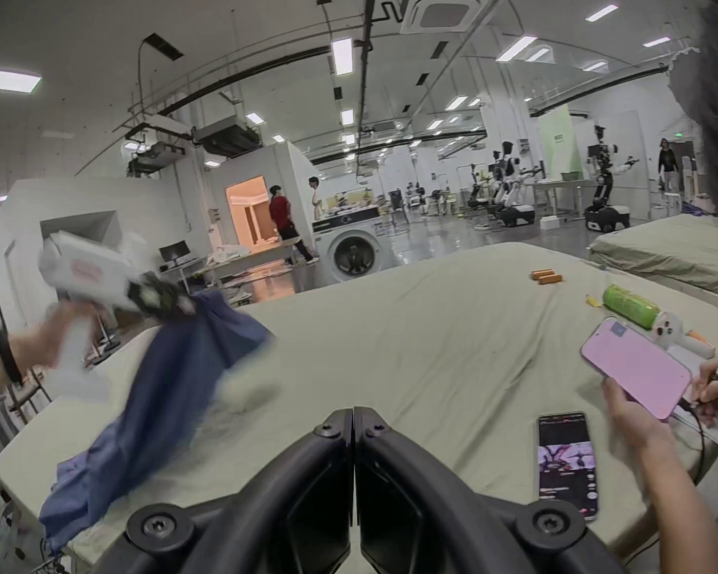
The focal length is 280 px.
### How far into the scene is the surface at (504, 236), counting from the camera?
3.992 metres

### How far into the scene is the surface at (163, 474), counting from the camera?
0.320 metres

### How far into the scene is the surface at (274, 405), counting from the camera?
0.484 metres

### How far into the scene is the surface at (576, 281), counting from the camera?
0.627 metres

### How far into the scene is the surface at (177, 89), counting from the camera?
4.803 metres

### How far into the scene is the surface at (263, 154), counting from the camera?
6.593 metres

